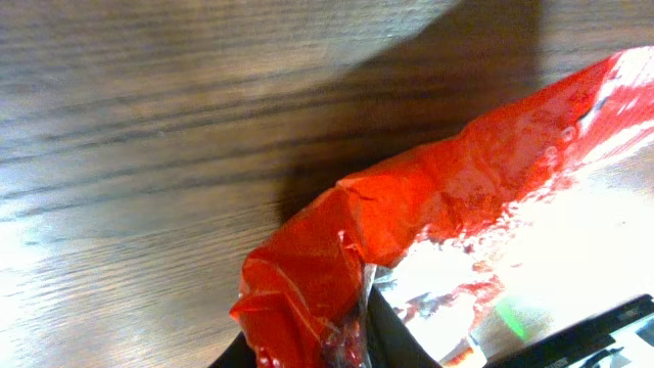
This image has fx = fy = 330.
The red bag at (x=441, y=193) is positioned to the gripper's right.
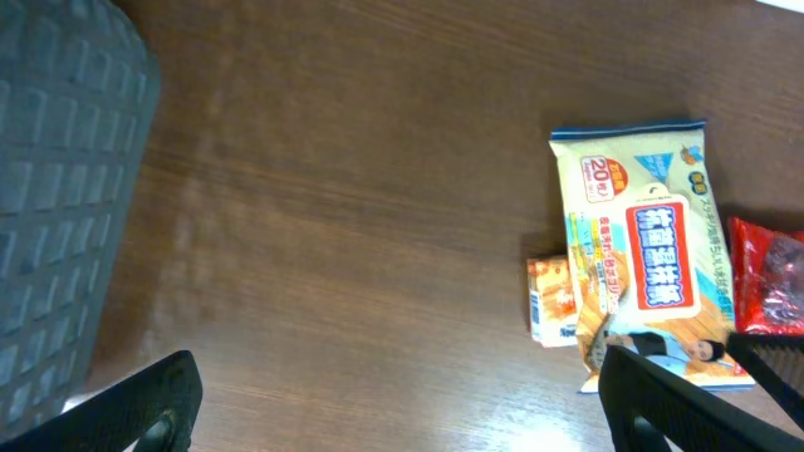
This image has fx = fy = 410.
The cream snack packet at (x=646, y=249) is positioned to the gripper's right.
